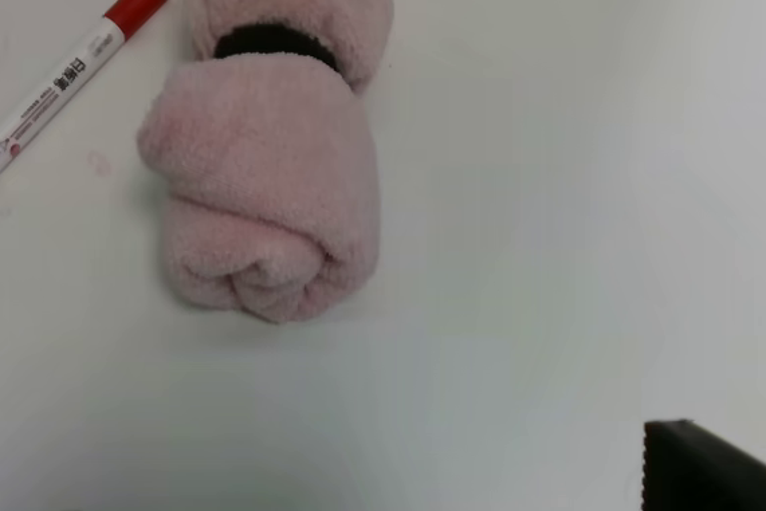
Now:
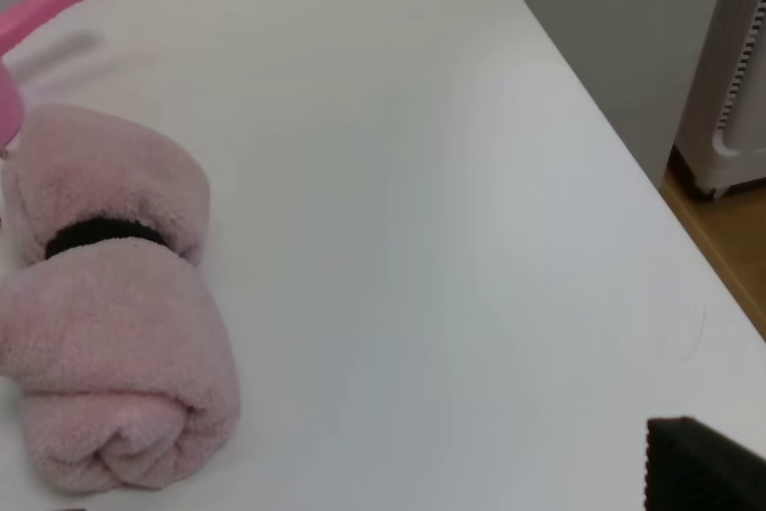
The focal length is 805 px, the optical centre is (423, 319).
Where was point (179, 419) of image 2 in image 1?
[316, 264]
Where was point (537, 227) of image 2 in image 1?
[733, 155]
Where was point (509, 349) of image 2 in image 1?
[665, 283]
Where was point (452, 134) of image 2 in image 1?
[668, 22]
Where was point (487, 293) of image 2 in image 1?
[658, 215]
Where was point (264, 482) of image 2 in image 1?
[382, 349]
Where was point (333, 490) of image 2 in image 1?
[447, 377]
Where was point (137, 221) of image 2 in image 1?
[316, 39]
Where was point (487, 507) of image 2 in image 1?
[598, 441]
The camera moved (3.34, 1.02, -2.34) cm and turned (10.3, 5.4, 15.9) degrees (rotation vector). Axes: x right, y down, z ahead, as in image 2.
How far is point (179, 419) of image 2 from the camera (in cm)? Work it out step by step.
In image 1: (316, 264)
Lens distortion: small
Corrected for the turn = (316, 264) rotated by (-10.3, -5.4, -15.9) degrees = (246, 451)
Parallax in x = 246 - 179 = 67 px
Pixels from centre = 246 - 423 = -177 px
Depth = (focal length * move right - pixels from centre * move ahead) / parallax = (805 * 3.34 - (-177) * (-2.34)) / 67 = (2688.7 - 414.18) / 67 = 2274.52 / 67 = 33.9 cm
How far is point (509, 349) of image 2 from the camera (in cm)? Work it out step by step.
In image 1: (665, 283)
Lens distortion: small
Corrected for the turn = (665, 283) rotated by (-10.3, -5.4, -15.9) degrees = (586, 372)
Parallax in x = 586 - 509 = 77 px
Pixels from centre = 586 - 423 = 163 px
Depth = (focal length * move right - pixels from centre * move ahead) / parallax = (805 * 3.34 - 163 * (-2.34)) / 77 = (2688.7 - (-381.42)) / 77 = 3070.12 / 77 = 39.9 cm
